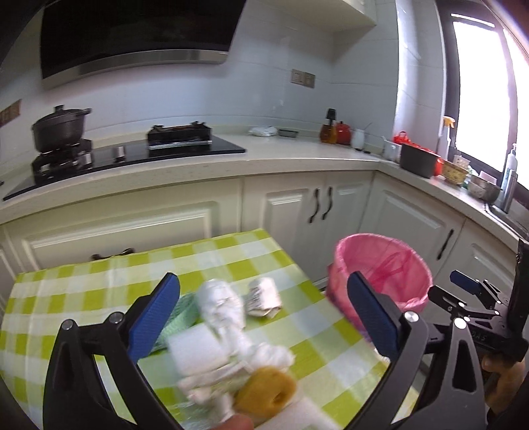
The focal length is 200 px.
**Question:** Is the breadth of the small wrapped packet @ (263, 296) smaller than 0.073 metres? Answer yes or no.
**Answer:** Yes.

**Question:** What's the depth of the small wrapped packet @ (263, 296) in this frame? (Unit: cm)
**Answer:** Estimated at 30.7 centimetres.

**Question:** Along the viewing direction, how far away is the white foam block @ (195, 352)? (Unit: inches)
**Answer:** Looks like 8.2 inches.

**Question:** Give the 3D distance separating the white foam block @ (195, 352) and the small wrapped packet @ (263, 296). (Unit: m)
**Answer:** Straight line: 0.139 metres.

